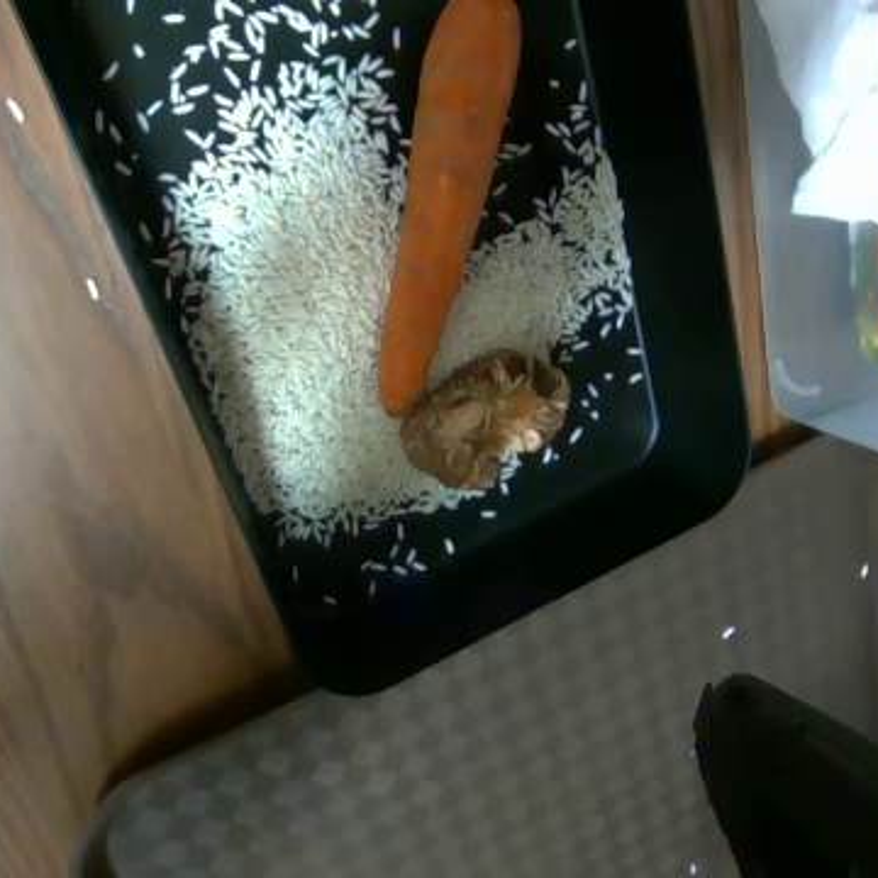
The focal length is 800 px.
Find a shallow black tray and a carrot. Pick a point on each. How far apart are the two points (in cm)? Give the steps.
Shallow black tray: pixel (596, 508), depth ≈ 32.6 cm
Carrot: pixel (476, 40), depth ≈ 23.4 cm
Difference in the image plane ≈ 16.1 cm
Depth difference = 32.6 − 23.4 = 9.2 cm
Distance = √(difference in the image plane² + depth difference²) = √(16.1² + 9.2²) = 18.5 cm
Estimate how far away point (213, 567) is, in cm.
29.0
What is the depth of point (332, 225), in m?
0.262
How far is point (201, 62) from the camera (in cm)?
23.5
